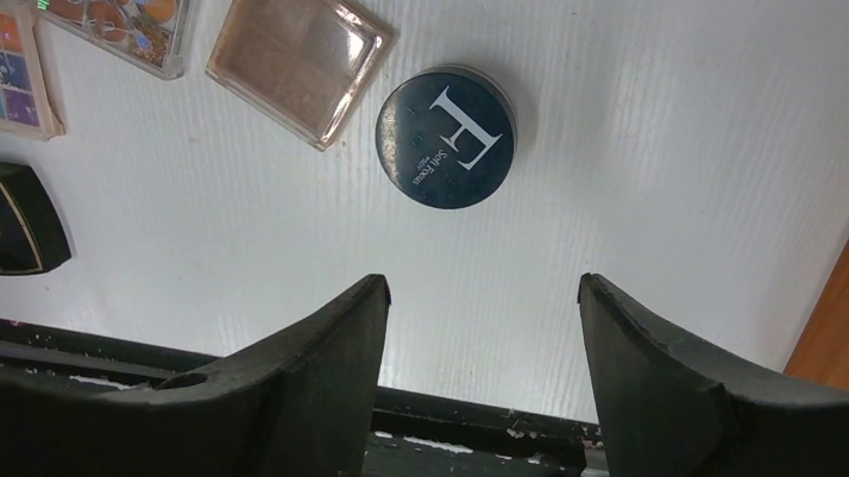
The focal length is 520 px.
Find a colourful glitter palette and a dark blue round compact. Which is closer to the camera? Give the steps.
Colourful glitter palette: pixel (18, 111), depth ≈ 27.2 cm
Dark blue round compact: pixel (446, 137), depth ≈ 22.9 cm
Comparison: 22.9 < 27.2
Closer: dark blue round compact
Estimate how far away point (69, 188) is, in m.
0.296
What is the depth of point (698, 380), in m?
0.073
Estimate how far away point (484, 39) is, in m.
0.233
